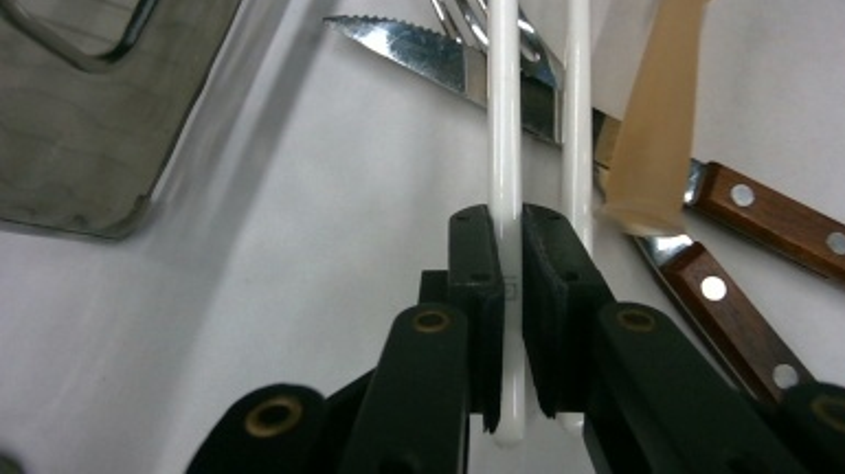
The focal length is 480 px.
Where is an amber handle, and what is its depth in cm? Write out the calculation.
Position in the image: (784, 224)
Edge pixels: (807, 267), (831, 217)
Apparent size = √((831 − 807)² + (267 − 217)²) = 55 px
Physical size ≈ 1.4 cm
Depth = focal length × physical size / apparent size = 480 × 1.4 / 55 = 12.2 cm
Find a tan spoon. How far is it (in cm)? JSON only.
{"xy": [650, 154], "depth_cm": 11.4}
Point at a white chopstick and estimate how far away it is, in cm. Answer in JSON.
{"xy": [505, 198], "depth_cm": 9.1}
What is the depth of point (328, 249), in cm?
12.3
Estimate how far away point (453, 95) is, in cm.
13.2
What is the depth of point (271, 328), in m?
0.12
